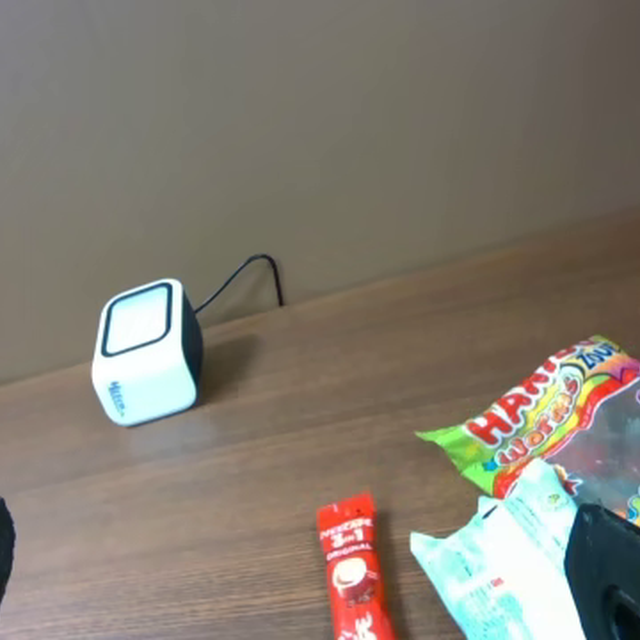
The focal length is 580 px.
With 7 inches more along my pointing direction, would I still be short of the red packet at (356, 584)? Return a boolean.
false
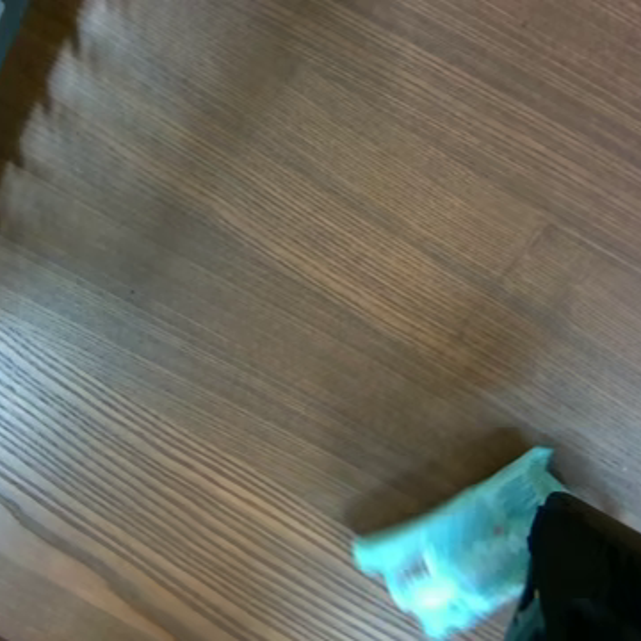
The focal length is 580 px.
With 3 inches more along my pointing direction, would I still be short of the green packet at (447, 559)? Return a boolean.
true
